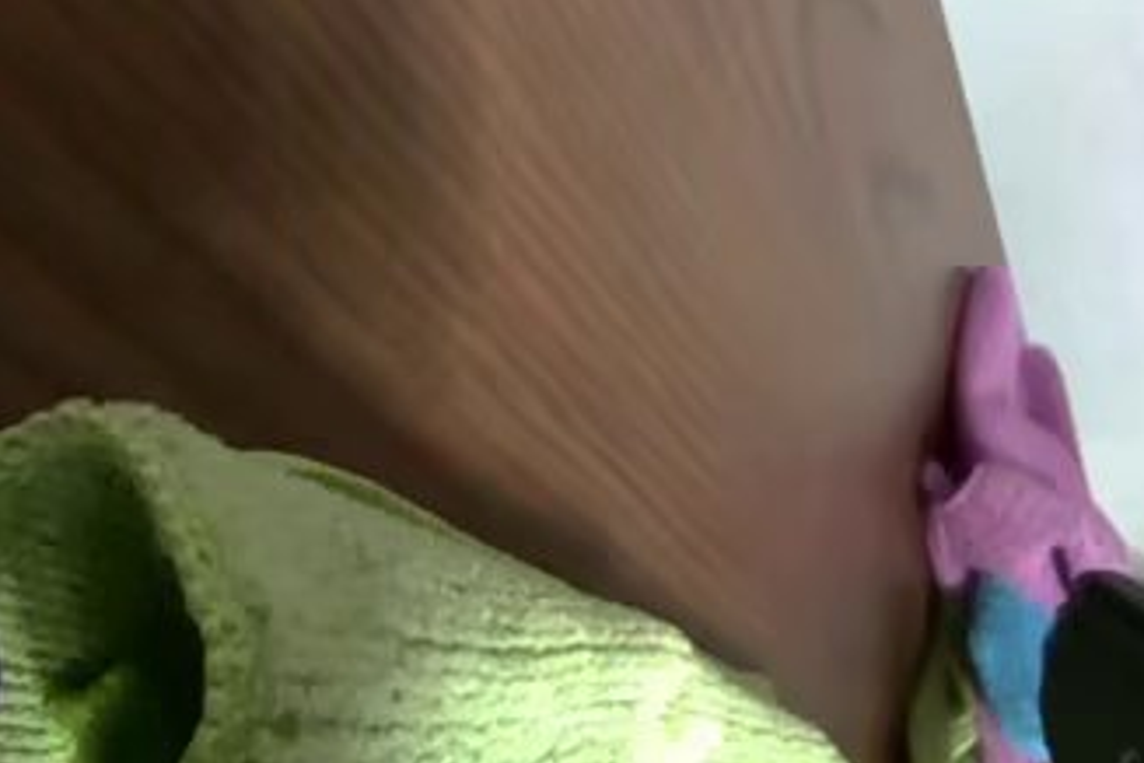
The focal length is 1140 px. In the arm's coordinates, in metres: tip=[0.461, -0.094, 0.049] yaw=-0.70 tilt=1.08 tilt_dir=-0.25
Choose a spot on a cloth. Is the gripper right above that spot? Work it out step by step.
Cloth: at (306, 680)
Where the gripper would land: (324, 584)
Gap right in the picture: about -0.006 m
Gap up in the picture: about -0.005 m
Picture right, in the arm's axes = (cos(yaw), sin(yaw)) = (cos(-0.70), sin(-0.70)) = (0.765, -0.644)
Picture up, in the arm's axes = (-sin(yaw), cos(yaw)) = (0.644, 0.765)
Move = gap right * picture right + gap up * picture up = -0.006 * (0.765, -0.644) + (-0.005) * (0.644, 0.765) = (-0.008, 0.000) m
Goal = tip + move = (0.461, -0.094) + (-0.008, 0.000) = (0.453, -0.094) m
Distance to move = sqrt((-0.008)^2 + 0.000^2) = 0.008 m
Lined up (within 0.02 m)? 0.008 < 0.02, so yes
